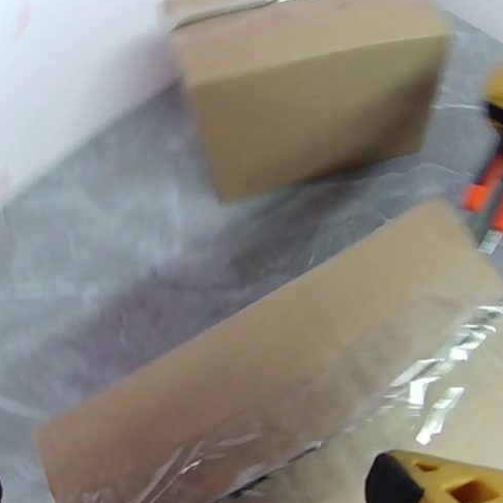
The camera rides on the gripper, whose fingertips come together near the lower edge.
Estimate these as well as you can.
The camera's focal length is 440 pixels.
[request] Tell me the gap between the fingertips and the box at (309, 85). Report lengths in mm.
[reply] That's about 293 millimetres.
